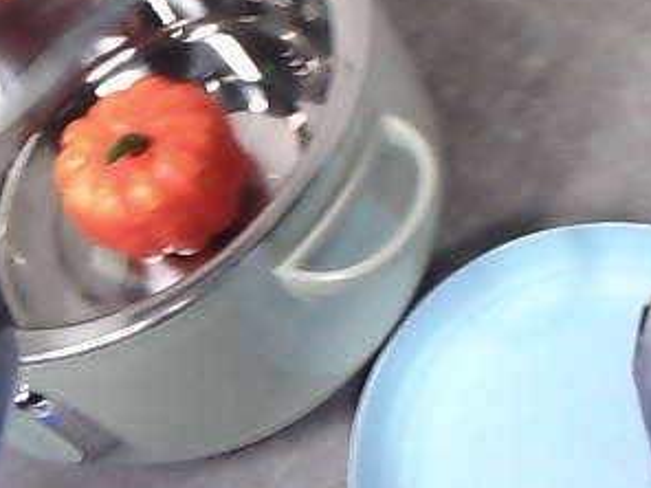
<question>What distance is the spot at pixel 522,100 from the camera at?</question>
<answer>~480 millimetres.</answer>
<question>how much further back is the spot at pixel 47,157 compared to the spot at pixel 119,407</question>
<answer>~113 millimetres.</answer>
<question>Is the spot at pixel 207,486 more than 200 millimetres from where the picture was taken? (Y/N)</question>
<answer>Y.</answer>
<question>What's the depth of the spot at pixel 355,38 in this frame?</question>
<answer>~356 millimetres.</answer>
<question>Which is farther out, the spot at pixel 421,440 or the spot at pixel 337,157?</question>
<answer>The spot at pixel 421,440.</answer>
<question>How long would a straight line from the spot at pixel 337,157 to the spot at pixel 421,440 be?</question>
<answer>~137 millimetres.</answer>
